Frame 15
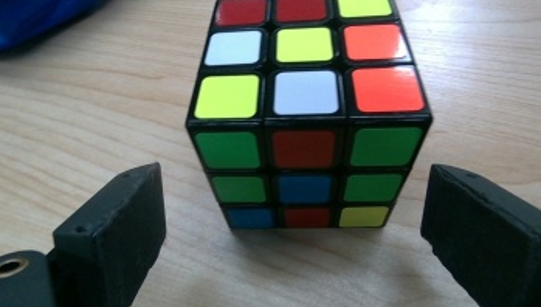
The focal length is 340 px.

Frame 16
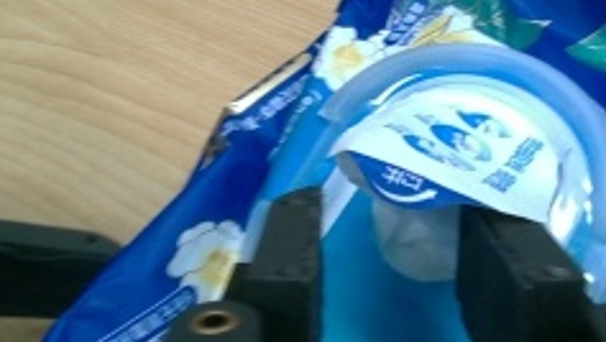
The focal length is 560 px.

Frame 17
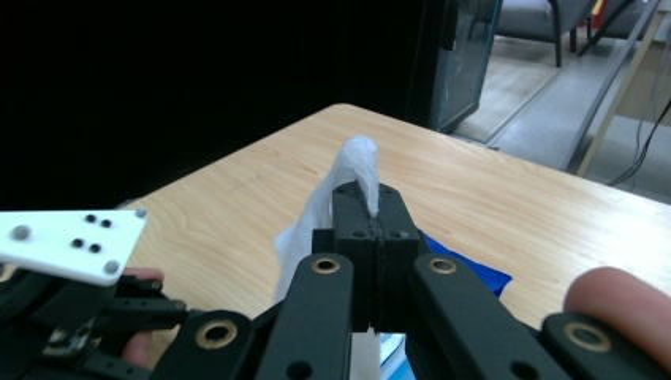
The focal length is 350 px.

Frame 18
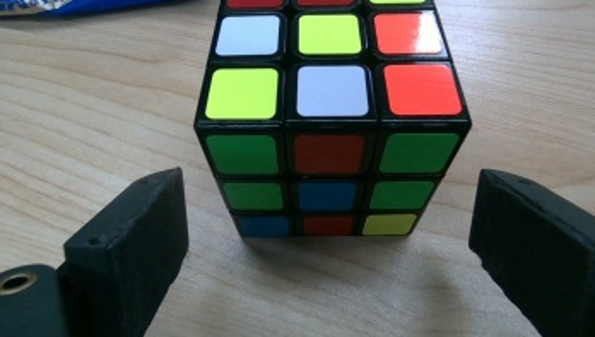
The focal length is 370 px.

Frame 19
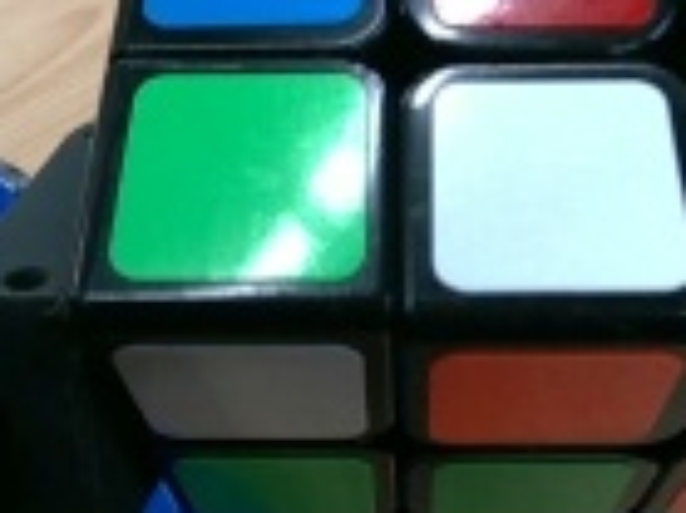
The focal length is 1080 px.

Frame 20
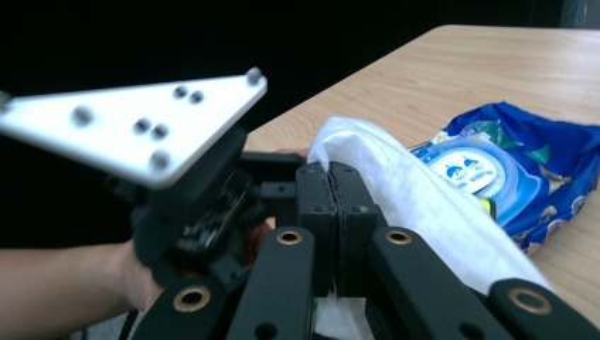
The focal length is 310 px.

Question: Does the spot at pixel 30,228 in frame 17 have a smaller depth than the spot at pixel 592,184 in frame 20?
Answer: Yep.

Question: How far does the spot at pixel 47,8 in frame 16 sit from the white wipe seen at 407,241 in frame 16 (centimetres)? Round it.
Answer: 22

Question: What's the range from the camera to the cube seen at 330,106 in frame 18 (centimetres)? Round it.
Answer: 8

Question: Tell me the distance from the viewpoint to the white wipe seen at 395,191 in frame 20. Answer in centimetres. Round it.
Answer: 11

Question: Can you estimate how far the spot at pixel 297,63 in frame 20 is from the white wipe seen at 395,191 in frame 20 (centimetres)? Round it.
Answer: 102

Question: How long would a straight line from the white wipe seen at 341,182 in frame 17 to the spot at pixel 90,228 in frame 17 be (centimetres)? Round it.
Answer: 13

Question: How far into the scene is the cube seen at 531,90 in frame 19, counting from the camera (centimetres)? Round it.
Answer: 7

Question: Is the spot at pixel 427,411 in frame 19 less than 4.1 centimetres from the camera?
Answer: Nope.

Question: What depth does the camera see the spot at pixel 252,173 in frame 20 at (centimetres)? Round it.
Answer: 17

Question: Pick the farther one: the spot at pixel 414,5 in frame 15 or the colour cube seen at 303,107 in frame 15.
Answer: spot at pixel 414,5 in frame 15

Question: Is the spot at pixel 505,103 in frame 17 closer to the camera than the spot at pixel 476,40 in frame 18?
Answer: Nope.

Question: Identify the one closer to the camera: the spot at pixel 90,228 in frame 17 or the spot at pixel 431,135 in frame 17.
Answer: spot at pixel 90,228 in frame 17

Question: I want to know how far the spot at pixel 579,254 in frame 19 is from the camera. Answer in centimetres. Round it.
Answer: 7

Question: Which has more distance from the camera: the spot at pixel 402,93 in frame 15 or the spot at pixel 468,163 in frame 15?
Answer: spot at pixel 468,163 in frame 15

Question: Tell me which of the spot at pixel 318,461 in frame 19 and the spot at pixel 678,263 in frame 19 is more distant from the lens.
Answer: spot at pixel 318,461 in frame 19

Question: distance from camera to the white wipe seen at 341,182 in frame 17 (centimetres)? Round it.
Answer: 12

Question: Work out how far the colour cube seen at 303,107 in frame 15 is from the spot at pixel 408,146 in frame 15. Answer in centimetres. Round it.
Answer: 3

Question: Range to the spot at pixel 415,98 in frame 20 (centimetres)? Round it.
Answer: 41

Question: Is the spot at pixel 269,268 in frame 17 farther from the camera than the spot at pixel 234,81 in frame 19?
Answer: Yep.

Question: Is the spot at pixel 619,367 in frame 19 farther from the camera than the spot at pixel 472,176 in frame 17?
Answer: Nope.

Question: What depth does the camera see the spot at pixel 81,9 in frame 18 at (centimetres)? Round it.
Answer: 19

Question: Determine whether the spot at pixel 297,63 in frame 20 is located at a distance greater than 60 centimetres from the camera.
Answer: Yep.

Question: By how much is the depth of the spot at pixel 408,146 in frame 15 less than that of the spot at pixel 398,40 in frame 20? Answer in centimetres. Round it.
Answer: 121

